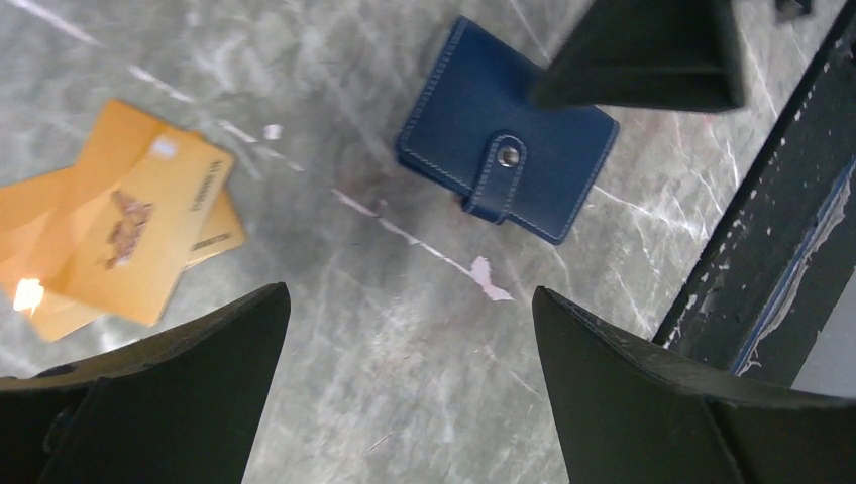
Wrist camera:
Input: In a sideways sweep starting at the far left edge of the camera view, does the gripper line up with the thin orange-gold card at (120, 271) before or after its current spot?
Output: before
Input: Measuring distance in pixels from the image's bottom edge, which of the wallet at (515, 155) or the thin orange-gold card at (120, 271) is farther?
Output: the wallet
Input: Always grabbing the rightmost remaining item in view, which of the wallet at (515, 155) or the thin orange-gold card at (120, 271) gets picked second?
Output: the thin orange-gold card
